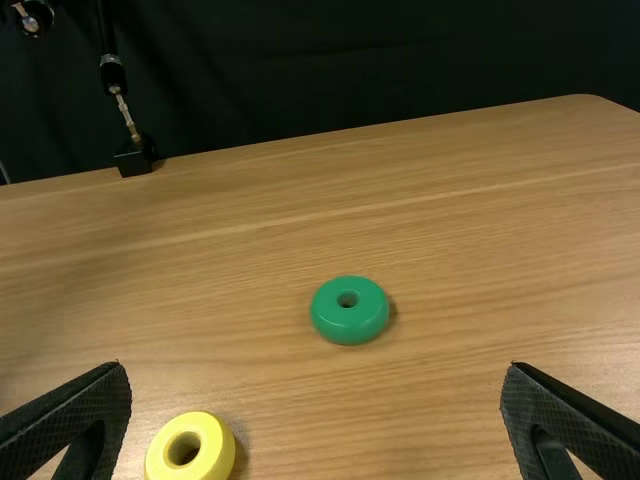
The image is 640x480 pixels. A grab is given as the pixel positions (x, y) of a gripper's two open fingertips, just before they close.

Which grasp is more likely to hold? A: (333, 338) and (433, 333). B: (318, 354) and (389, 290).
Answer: B

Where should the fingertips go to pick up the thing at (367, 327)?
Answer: [[299, 320], [402, 310]]

